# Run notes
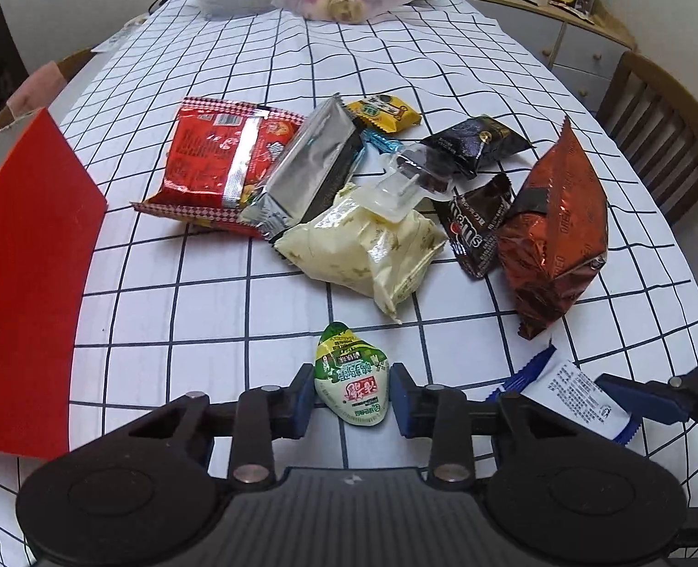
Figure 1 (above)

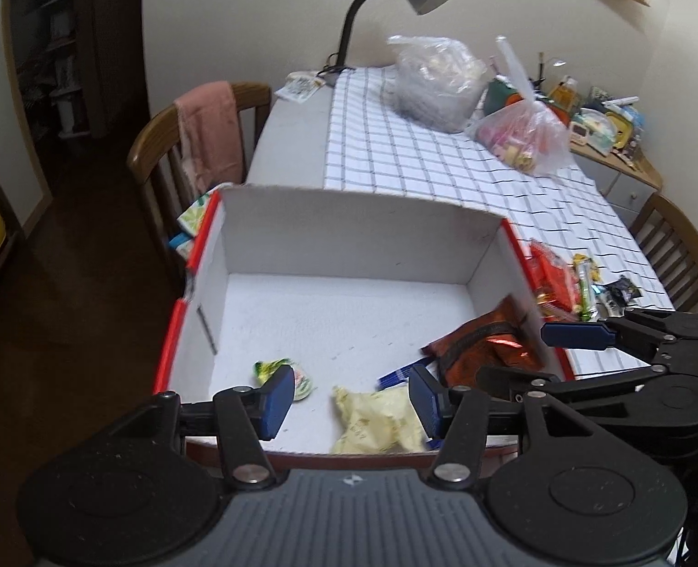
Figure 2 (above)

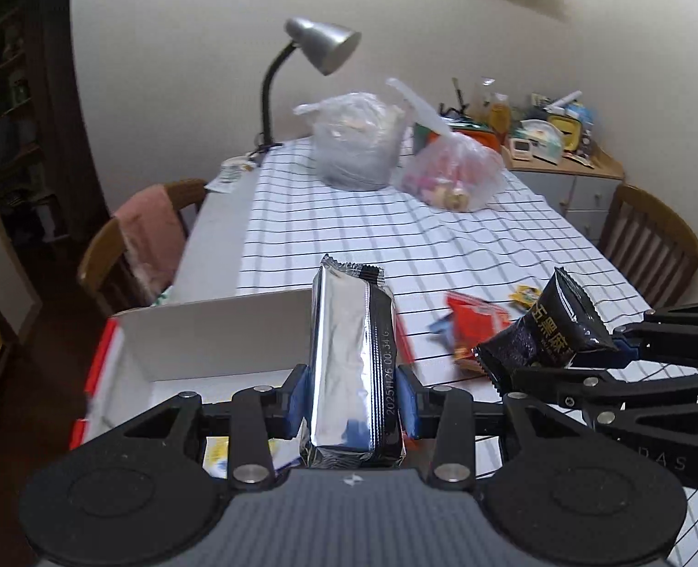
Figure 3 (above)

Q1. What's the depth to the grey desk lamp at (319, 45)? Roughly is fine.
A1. Somewhere near 627 millimetres.

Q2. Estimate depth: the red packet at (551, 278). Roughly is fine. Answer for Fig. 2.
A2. That's 361 millimetres.

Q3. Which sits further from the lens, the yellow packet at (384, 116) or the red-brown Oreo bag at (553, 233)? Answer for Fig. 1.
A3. That would be the yellow packet.

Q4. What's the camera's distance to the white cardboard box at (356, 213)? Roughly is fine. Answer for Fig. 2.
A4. It's 310 millimetres away.

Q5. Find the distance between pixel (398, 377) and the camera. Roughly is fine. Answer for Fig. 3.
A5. Roughly 140 millimetres from the viewpoint.

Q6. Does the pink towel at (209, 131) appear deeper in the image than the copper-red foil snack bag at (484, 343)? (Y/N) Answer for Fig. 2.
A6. Y.

